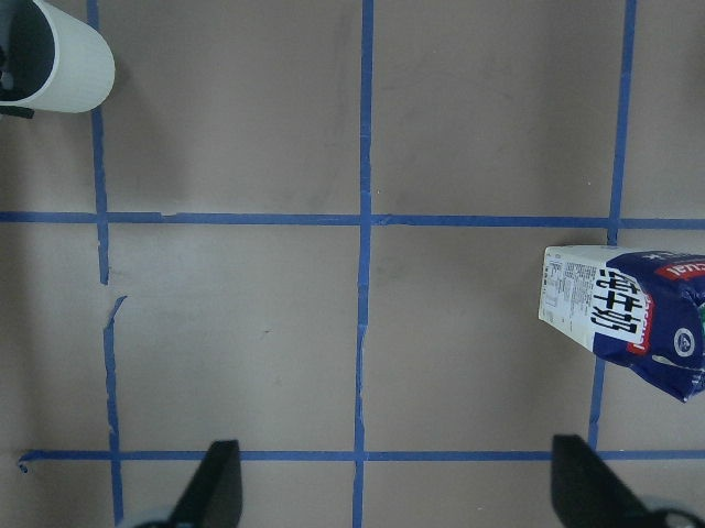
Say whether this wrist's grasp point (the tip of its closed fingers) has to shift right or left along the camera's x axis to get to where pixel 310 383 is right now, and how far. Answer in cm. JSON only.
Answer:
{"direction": "left", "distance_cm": 5.6}

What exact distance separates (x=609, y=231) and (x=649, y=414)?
19.6cm

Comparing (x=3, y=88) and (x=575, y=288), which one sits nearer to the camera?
(x=3, y=88)

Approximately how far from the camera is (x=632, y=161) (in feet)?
1.582

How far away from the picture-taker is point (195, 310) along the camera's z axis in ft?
1.623

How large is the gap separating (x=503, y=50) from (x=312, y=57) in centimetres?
17.3

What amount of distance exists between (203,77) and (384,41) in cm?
16.6

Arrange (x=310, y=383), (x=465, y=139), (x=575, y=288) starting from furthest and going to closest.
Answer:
1. (x=310, y=383)
2. (x=465, y=139)
3. (x=575, y=288)

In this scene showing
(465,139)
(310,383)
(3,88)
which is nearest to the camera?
(3,88)

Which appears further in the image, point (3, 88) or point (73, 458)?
point (73, 458)

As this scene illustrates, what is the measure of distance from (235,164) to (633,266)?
34.0 cm

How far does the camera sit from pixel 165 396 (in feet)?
1.666

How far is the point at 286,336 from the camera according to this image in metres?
0.501

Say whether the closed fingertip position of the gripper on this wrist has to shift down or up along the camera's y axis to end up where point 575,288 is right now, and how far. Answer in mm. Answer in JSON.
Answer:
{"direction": "up", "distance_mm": 37}

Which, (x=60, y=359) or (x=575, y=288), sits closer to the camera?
(x=575, y=288)

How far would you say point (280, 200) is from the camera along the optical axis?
0.480m

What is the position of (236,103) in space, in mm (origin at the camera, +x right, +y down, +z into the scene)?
(-108, -146, 465)

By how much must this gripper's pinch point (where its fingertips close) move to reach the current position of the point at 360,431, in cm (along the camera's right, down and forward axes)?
(-0.6, 11.2, 35.9)

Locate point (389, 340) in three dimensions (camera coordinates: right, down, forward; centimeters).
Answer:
(3.4, 7.5, 50.4)

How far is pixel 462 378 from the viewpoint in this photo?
0.512 metres

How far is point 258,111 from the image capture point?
0.466 metres

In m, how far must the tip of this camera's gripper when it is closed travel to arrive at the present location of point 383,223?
0.340

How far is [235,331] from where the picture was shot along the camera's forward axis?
499mm

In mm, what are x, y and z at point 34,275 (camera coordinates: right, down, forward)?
(-304, 11, 485)

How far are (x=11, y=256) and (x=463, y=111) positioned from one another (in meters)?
0.444

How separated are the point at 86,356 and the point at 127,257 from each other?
108 millimetres

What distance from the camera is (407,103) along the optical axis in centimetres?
46.9
